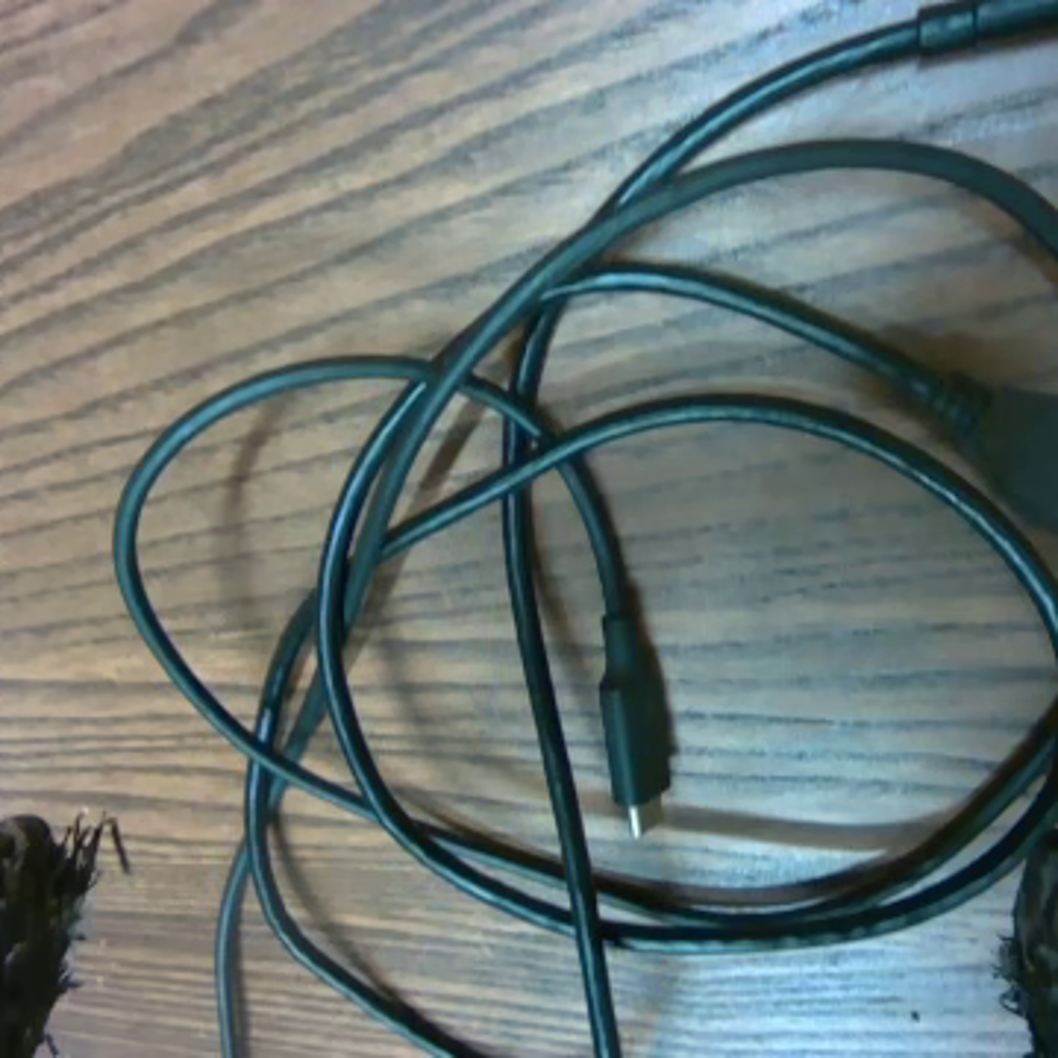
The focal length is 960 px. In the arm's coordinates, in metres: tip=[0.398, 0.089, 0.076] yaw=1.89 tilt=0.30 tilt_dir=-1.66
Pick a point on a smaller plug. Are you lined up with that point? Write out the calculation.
Smaller plug: pixel (636, 715)
Where the gripper would land: (686, 584)
Error right in the image ≈ -0.008 m
Error up in the image ≈ -0.024 m
Image right, in the arm's axes = (cos(yaw), sin(yaw)) = (cos(1.89), sin(1.89)) = (-0.314, 0.949)
Image up, in the arm's axes = (-sin(yaw), cos(yaw)) = (-0.949, -0.314)
Move = error right · image right + error up · image up = -0.008 · (-0.314, 0.949) + (-0.024) · (-0.949, -0.314) = (0.025, 0.000) m
New position = tip + move = (0.398, 0.089) + (0.025, 0.000) = (0.423, 0.089) m
Length of the move = √(0.025² + 0.000²) = 0.025 m
Lined up (within 0.02 m)? 0.025 ≥ 0.02, so no
